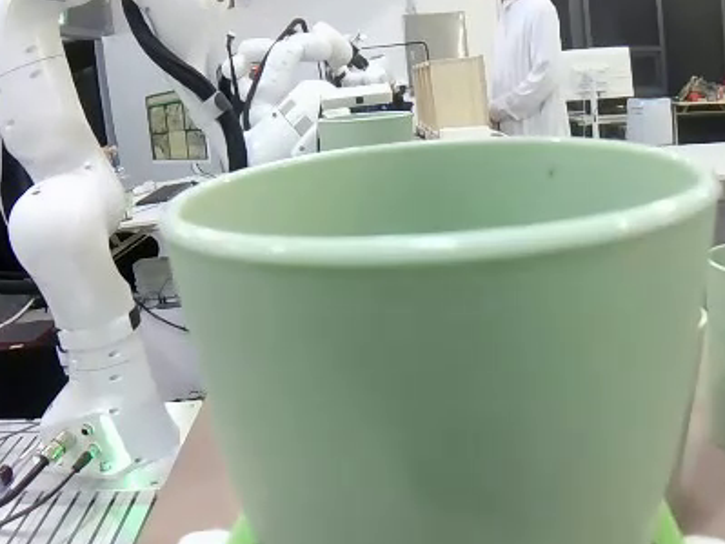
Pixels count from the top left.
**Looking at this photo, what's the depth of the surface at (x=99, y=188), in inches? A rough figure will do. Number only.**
31

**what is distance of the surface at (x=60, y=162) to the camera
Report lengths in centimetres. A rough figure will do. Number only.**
75

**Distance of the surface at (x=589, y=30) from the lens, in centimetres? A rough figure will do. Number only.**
583

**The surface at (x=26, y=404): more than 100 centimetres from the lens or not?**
yes

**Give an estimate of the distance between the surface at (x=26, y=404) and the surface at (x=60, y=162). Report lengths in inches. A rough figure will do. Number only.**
72

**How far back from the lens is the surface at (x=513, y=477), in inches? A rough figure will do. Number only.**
3

